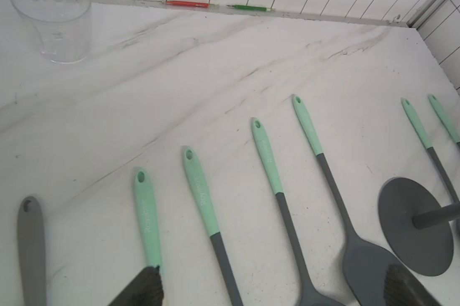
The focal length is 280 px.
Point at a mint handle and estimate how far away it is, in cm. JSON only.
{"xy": [196, 179], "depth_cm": 34.1}
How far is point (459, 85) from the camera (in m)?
0.723
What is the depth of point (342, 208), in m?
0.402
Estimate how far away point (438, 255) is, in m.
0.434
